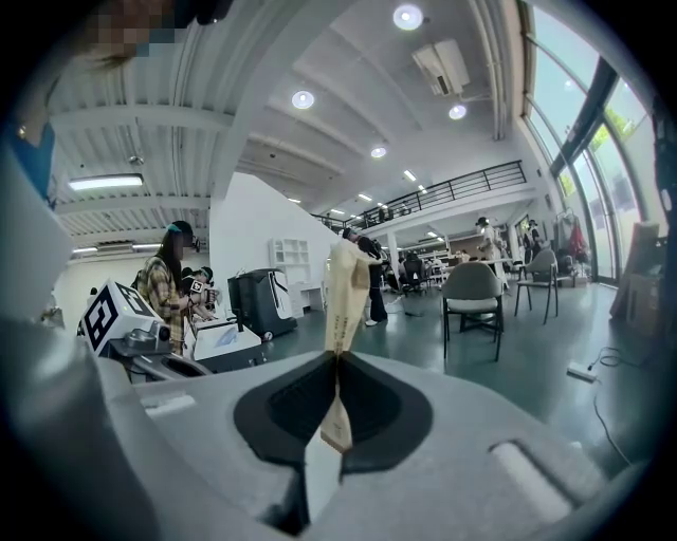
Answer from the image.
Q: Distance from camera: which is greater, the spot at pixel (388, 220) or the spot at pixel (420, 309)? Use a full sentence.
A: Depth comparison of the spot at pixel (388, 220) and the spot at pixel (420, 309): the farther is the spot at pixel (388, 220).
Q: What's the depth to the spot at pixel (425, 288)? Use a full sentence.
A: The camera sees the spot at pixel (425, 288) at a depth of 15.5 feet.
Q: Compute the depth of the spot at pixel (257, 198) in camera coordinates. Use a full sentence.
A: The distance between the lens and the spot at pixel (257, 198) is 11.2 feet.
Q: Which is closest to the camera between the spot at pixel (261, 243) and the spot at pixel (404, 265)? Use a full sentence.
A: Of the spot at pixel (404, 265) and the spot at pixel (261, 243), the one nearer the lens is the spot at pixel (261, 243).
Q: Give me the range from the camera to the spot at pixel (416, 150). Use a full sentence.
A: Looking through the camera, the spot at pixel (416, 150) is about 16.5 feet away.
